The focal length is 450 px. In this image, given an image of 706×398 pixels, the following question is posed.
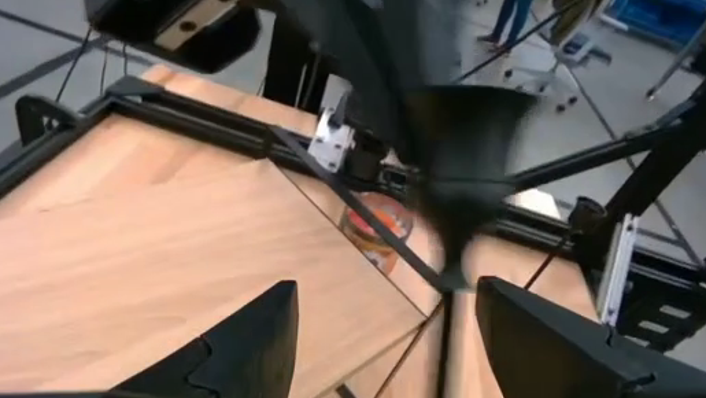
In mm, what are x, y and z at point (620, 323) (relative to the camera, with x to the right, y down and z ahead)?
(442, 206, 731)

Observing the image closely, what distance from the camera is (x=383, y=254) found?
0.476m

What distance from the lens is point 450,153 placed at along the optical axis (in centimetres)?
11.0

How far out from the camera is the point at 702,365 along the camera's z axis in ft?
5.939

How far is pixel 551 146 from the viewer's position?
9.470 ft

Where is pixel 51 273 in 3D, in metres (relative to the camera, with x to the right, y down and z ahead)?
(-0.173, 0.043, 0.247)

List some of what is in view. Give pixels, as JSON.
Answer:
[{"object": "thin stem", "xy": [446, 335]}]

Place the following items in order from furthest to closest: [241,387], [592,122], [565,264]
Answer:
[592,122], [565,264], [241,387]

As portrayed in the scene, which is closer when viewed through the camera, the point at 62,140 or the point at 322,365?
the point at 322,365

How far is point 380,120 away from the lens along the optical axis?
0.375 feet

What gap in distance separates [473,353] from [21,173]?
0.540 metres

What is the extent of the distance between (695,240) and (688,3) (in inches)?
118.69

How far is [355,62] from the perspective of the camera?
11.4cm

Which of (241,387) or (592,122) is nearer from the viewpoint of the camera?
(241,387)

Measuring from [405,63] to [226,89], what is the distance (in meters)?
0.699

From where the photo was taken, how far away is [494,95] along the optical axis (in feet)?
0.356

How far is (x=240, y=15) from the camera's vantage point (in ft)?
0.580

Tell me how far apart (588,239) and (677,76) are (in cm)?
493.4
